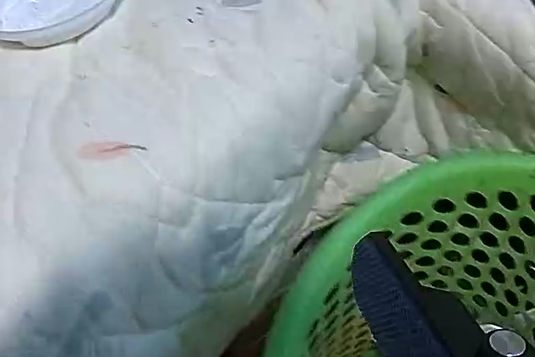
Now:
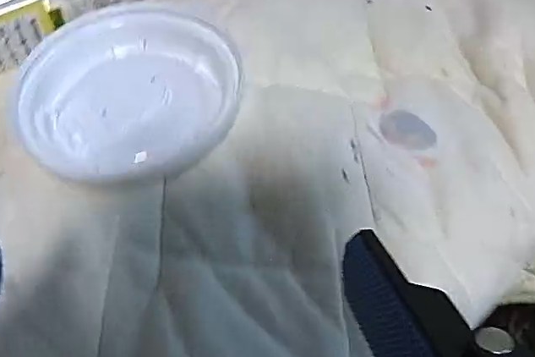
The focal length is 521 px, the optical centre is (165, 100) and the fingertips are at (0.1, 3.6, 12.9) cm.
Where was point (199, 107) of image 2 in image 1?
out of view
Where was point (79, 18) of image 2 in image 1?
out of view
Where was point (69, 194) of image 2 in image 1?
[10, 53]
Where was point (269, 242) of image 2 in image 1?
[141, 61]
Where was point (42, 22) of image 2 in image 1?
out of view
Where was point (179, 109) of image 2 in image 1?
out of view
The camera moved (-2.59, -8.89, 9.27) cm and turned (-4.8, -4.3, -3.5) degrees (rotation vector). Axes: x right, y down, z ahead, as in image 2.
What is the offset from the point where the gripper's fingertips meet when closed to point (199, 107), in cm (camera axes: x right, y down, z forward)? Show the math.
Same point in image 1: out of view, so can't triangulate
Depth ~ 21.1 cm
Right of the camera = (x - centre x) * depth / focal length = (199 - 165) * 21.1 / 521 = 1.4 cm
Down from the camera = (y - centre y) * depth / focal length = (107 - 100) * 21.1 / 521 = 0.3 cm
Offset = (right, down, depth) - fingertips = (1.4, 0.3, 21.1) - (0.1, 3.6, 12.9) = (1.3, -3.3, 8.2) cm
Between the fingers? no
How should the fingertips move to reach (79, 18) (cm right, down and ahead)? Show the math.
Same point in image 1: out of view, so can't triangulate
Depth ~ 23.5 cm
Right of the camera = (x - centre x) * depth / focal length = (79 - 165) * 23.5 / 521 = -3.9 cm
Down from the camera = (y - centre y) * depth / focal length = (18 - 100) * 23.5 / 521 = -3.7 cm
Offset = (right, down, depth) - fingertips = (-3.9, -3.7, 23.5) - (0.1, 3.6, 12.9) = (-4.0, -7.3, 10.6) cm
Between the fingers? no
